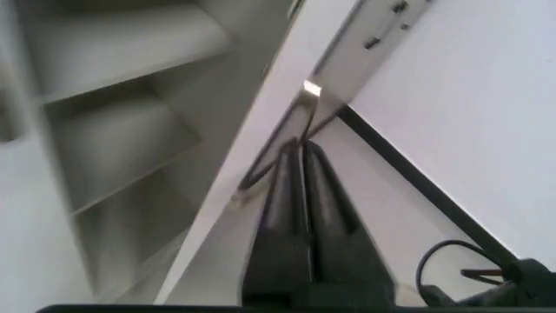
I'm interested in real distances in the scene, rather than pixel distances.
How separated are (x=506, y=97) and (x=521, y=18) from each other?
19.9 centimetres

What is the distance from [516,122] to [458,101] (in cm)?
16.1

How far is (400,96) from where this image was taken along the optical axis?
0.932 meters

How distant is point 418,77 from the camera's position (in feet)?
2.854

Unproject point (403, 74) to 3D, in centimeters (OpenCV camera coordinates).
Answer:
(40.3, -26.7, 88.5)

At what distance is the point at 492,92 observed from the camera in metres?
0.782

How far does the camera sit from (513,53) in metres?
0.717

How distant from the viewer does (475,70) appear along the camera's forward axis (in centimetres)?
77.6

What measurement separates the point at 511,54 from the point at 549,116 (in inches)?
8.08

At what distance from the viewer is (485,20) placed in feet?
2.357

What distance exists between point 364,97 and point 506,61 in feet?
1.303

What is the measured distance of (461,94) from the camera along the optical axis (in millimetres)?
832

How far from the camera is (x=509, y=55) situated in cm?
72.2

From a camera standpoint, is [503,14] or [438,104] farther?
[438,104]

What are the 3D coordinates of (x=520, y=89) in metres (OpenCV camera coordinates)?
(0.661, -0.188, 0.749)
